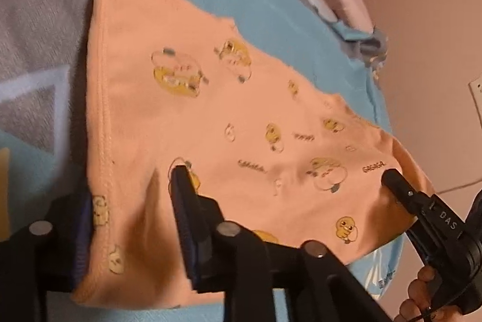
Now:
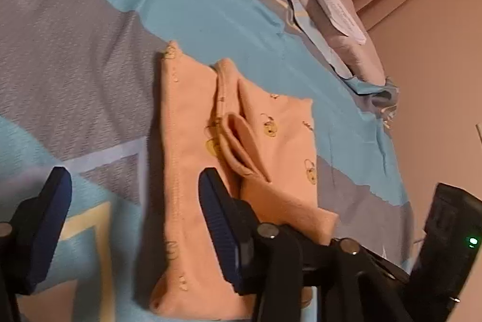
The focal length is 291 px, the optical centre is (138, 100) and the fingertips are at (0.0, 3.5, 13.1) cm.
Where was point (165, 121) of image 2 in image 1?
[93, 43]
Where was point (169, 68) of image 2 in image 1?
out of view
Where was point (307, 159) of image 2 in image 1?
[287, 98]
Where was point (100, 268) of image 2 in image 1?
out of view
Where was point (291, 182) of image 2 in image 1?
[266, 122]
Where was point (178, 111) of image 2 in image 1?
[112, 31]
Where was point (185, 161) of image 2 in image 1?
[117, 89]
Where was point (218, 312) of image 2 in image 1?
[167, 300]
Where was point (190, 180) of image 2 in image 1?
[123, 113]
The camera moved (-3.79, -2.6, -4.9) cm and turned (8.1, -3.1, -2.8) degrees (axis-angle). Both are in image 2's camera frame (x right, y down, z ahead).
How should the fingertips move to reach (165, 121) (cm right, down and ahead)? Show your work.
Match in image 1: (93, 43)
Lens distortion: small
With the camera's turn undone = (93, 43) rotated by (-8.1, 3.1, 2.8) degrees = (111, 83)
Parallax in x = 111 − 165 = -54 px
Pixels from centre = 111 − 138 = -27 px
Depth = (focal length × move right − pixels from centre × move ahead) / parallax = (291 × (-3.79) − (-27) × (-4.9)) / (-54) = (-1102.89 − 132.3) / (-54) = -1235.19 / (-54) = 22.9 cm
Right of the camera = (x − centre x) × depth / focal length = (165 − 138) × 22.9 / 291 = 2.1 cm
Down from the camera = (y − centre y) × depth / focal length = (121 − 100) × 22.9 / 291 = 1.7 cm
From the fingertips = (right, down, depth) − fingertips = (2.1, 1.7, 22.9) − (0.0, 3.5, 13.1) = (2.1, -1.8, 9.8) cm
Is that point where the fingertips would close? no
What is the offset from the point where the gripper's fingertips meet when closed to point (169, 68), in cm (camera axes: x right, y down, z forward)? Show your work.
Match in image 1: out of view, so can't triangulate
Depth by eye ≈ 24.6 cm
Right of the camera = (x − centre x) × depth / focal length = (169 − 138) × 24.6 / 291 = 2.6 cm
Down from the camera = (y − centre y) × depth / focal length = (68 − 100) × 24.6 / 291 = -2.7 cm
From the fingertips = (right, down, depth) − fingertips = (2.6, -2.7, 24.6) − (0.0, 3.5, 13.1) = (2.6, -6.2, 11.5) cm
Is that point where the fingertips would close? no
